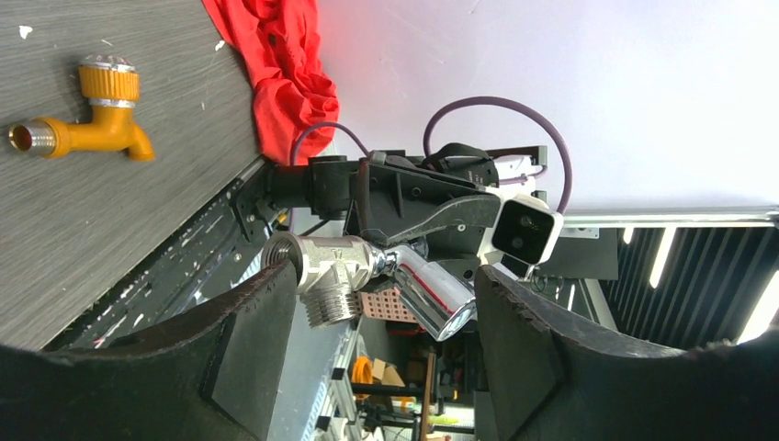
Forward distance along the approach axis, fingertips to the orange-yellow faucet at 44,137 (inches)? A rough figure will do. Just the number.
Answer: 5
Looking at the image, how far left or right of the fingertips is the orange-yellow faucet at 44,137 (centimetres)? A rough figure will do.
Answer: left by 22
